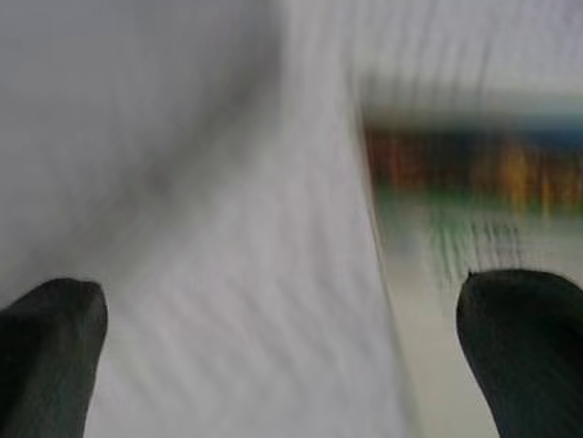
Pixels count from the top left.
Checking the surface at column 236, row 172 against the surface at column 299, row 18, the farther from the camera turns out to be the surface at column 299, row 18.
Relative to the camera, the surface at column 304, row 68 sits at a depth of 31.6 cm.
The surface at column 543, row 394 has a depth from the camera of 7.7 cm.
The distance between the lens and the surface at column 513, row 37 is 38.3 cm.
The distance between the lens and the surface at column 278, row 242 is 25.0 cm.
